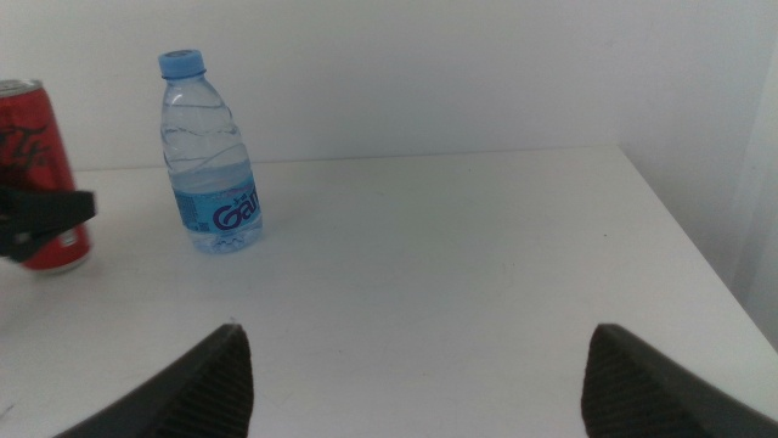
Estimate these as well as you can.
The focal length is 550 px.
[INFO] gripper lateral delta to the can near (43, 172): Left: 0.275 meters.
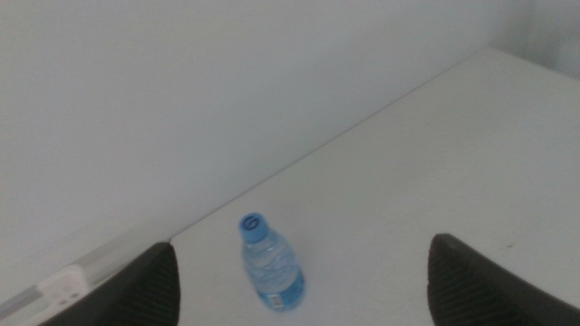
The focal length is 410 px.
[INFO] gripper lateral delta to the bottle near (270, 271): Left: 0.027 meters.
